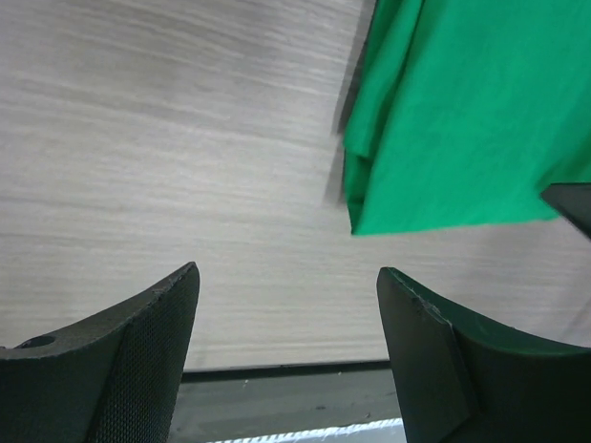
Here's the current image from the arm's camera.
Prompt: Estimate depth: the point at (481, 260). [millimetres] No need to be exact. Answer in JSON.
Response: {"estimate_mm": 374}

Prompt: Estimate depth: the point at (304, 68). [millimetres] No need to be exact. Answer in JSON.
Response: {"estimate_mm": 222}

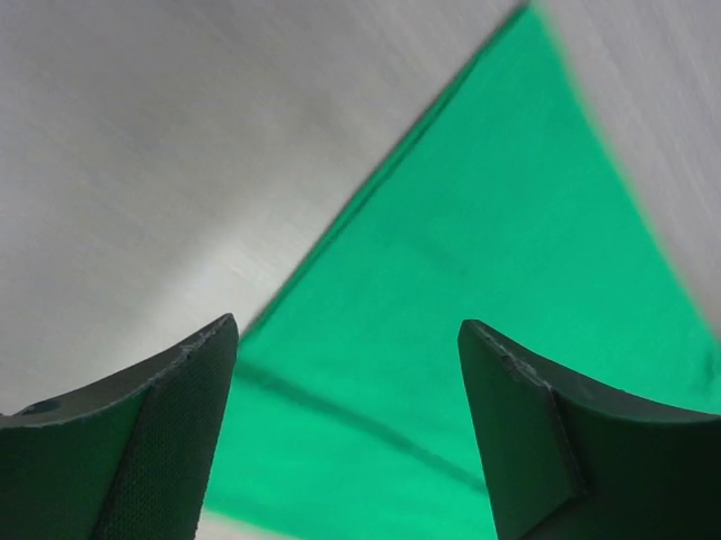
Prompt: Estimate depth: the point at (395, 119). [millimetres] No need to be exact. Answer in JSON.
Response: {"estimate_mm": 219}

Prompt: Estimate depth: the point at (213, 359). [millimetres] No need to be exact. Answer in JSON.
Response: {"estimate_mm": 122}

